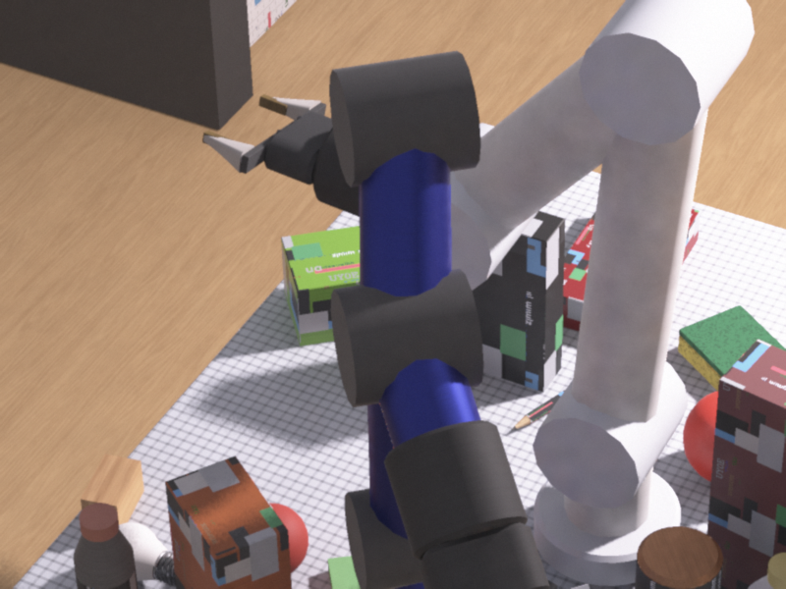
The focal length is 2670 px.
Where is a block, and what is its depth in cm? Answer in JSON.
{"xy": [116, 485], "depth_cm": 224.1}
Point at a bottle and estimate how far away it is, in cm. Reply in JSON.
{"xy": [103, 551], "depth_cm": 206.7}
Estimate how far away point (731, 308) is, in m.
2.41
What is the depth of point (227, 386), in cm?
238.6
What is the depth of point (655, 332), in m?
2.04
